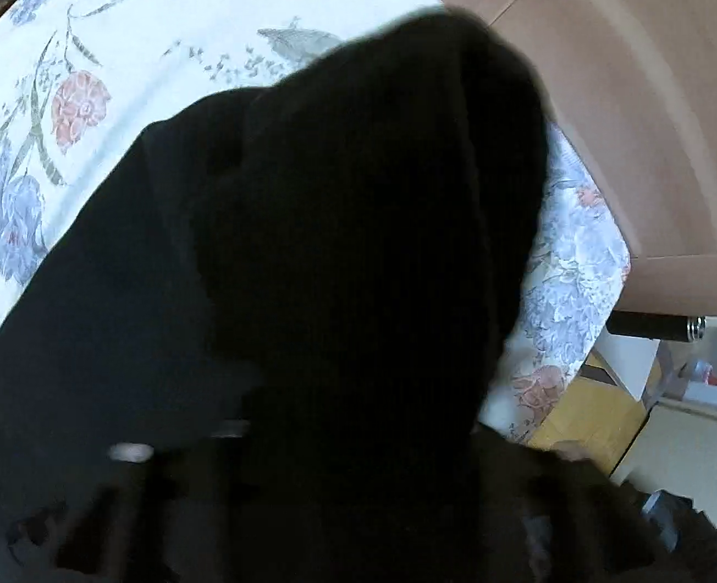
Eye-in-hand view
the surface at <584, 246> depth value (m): 0.221
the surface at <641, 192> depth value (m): 0.186
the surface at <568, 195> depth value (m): 0.215
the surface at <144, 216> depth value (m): 0.128
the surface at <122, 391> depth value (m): 0.133
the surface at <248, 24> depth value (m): 0.150
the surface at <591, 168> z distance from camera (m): 0.213
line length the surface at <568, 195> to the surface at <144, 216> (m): 0.271
